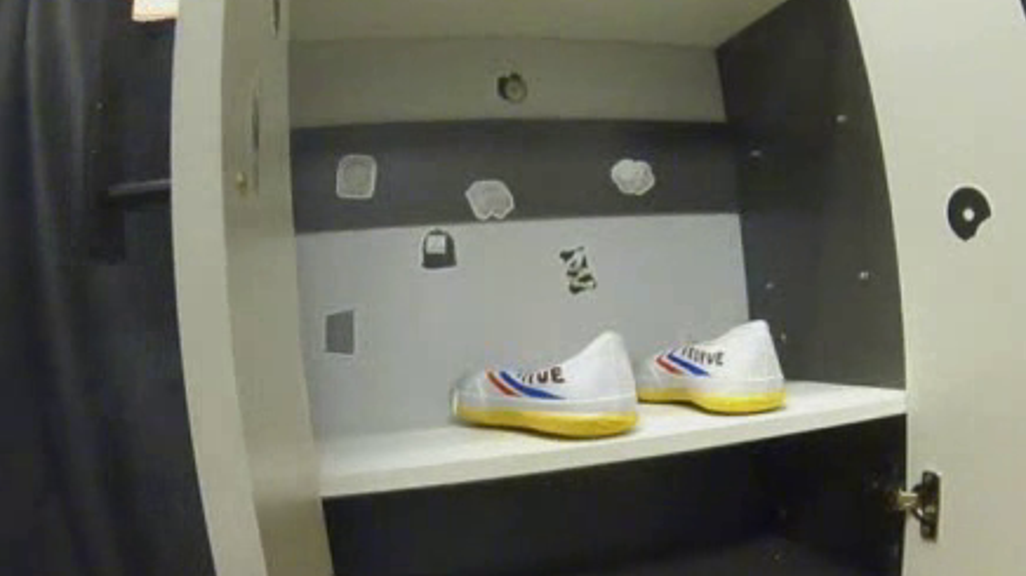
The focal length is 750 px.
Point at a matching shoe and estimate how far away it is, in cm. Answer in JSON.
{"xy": [570, 398], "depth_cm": 49.0}
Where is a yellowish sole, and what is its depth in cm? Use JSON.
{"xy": [476, 414], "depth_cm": 58.0}
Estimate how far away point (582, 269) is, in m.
0.745
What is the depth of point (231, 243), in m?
0.193
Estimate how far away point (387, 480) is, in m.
0.441
